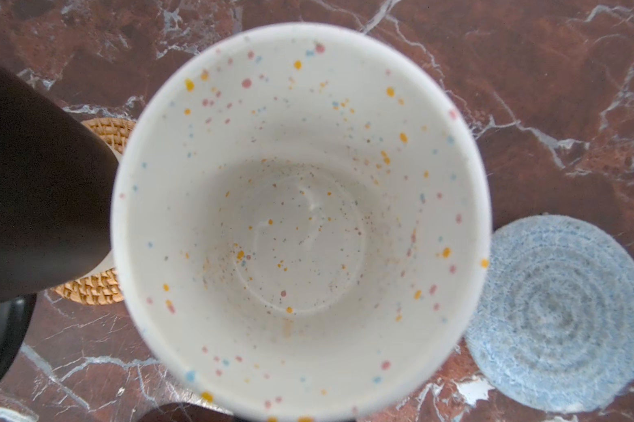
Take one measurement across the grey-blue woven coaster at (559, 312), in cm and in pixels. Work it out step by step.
Actual span: about 10.5 cm
Opposite edges: (540, 410), (592, 224)
Span in the image = sqrt((592 - 540)^2 + (410 - 224)^2) = 193 px
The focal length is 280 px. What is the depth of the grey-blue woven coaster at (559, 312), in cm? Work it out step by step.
Distance = focal length * actual span / span in the image = 280 * 10.5 / 193 = 15.2 cm
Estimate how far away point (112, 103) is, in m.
0.177
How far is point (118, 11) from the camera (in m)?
0.182
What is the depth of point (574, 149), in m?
0.170
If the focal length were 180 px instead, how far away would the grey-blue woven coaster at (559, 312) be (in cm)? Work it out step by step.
Distance = focal length * actual span / span in the image = 180 * 10.5 / 193 = 9.8 cm
